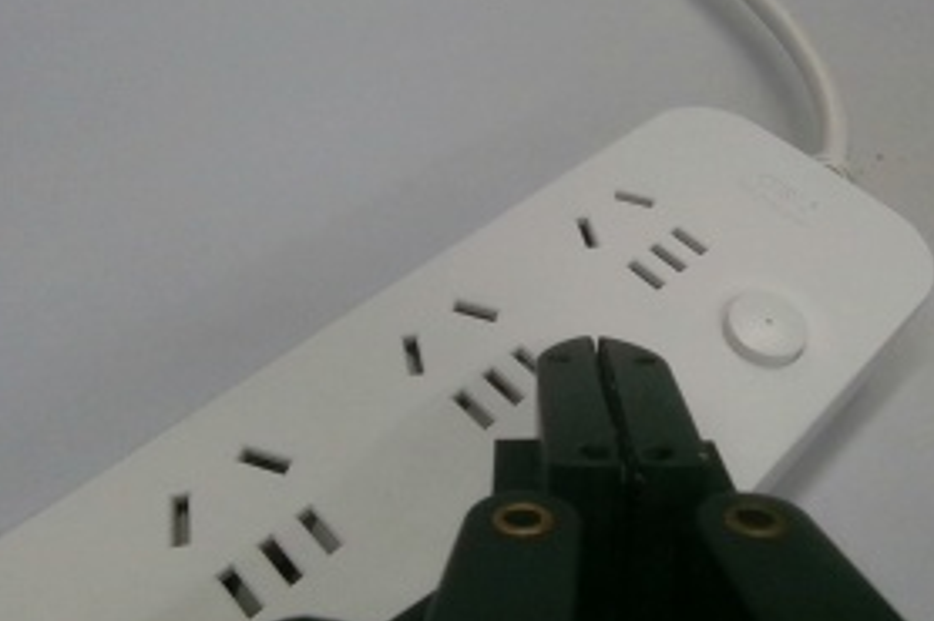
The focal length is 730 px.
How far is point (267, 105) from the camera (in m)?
0.20
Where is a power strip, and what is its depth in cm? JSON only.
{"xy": [700, 250], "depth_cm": 13.7}
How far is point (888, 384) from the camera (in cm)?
16.0
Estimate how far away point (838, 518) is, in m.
0.14
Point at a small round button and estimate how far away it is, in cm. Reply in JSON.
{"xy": [764, 327], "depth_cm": 12.5}
